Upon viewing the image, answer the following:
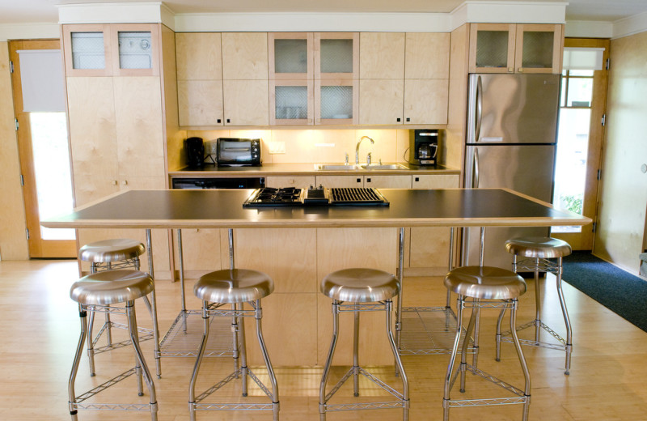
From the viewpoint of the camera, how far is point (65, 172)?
5395 mm

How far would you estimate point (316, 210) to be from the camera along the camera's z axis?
2.59 m

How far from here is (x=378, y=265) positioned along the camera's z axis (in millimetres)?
2852

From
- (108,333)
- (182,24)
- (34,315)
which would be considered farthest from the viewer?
(182,24)

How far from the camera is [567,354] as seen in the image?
10.00ft

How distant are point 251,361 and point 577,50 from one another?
14.5 ft

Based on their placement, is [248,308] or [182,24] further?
[182,24]

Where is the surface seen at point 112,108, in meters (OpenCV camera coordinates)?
(-1.84, -0.88, 4.50)

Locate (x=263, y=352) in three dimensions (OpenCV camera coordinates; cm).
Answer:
(-27, 64, 234)

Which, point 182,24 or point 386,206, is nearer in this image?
point 386,206

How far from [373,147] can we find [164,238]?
7.37 feet

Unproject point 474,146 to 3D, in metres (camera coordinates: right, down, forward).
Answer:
(1.32, -0.56, 4.52)

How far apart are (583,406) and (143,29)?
419cm

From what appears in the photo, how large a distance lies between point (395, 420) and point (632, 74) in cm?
419

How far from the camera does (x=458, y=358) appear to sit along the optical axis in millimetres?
3193

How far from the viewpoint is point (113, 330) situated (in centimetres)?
371

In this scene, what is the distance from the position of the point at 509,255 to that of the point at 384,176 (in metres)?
1.33

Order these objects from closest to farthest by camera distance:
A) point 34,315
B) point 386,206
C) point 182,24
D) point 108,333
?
point 386,206 < point 108,333 < point 34,315 < point 182,24

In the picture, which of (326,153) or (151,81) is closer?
(151,81)

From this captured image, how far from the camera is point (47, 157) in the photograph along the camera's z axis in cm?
535

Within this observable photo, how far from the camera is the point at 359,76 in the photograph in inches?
188

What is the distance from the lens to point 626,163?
197 inches

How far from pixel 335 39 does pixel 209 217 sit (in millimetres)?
2884
